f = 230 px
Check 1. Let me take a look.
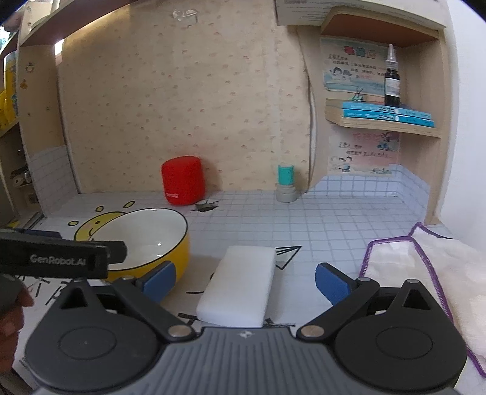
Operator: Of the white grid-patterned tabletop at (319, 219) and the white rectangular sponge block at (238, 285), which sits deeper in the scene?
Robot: I'd go with the white grid-patterned tabletop.
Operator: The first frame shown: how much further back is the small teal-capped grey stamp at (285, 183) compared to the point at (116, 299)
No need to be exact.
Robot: I'd say 30 cm.
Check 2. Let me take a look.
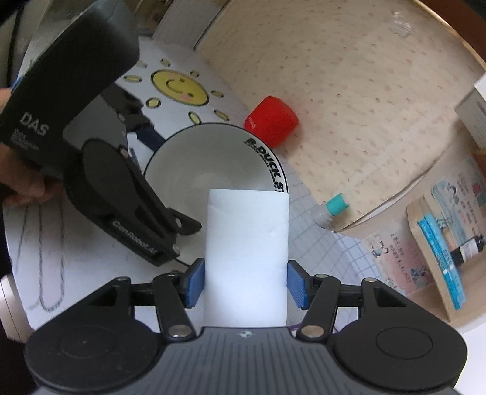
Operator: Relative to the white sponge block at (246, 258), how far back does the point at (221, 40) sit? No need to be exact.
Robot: The point at (221, 40) is farther by 31 cm.
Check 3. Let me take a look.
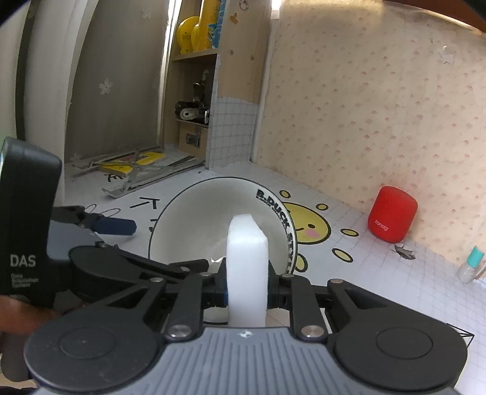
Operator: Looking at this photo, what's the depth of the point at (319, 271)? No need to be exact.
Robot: Maybe 25 cm.
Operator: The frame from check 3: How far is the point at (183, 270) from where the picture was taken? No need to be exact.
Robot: That's 15 cm.
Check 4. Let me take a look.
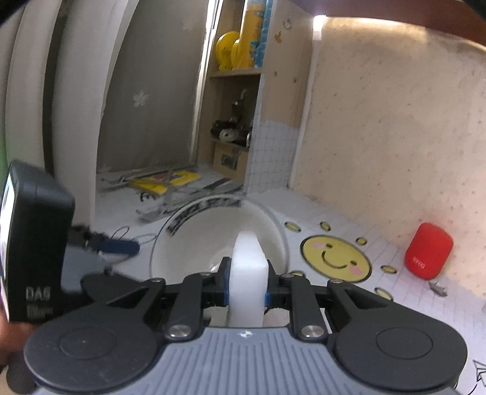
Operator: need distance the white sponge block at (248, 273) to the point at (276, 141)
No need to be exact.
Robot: Around 41 cm, point to point.
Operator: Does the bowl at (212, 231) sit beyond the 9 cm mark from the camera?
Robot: Yes
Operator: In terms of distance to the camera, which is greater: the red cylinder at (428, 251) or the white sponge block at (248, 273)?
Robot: The red cylinder.
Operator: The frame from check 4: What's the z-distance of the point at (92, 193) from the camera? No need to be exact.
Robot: It's 25 cm away.
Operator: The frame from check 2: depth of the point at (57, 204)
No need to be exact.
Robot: Depth: 14 cm.
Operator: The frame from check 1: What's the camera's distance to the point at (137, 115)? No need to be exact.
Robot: The point at (137, 115) sits about 39 cm away.
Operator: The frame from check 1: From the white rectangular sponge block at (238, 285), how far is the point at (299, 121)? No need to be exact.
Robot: Approximately 29 cm.
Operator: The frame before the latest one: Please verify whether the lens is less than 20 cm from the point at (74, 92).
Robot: No
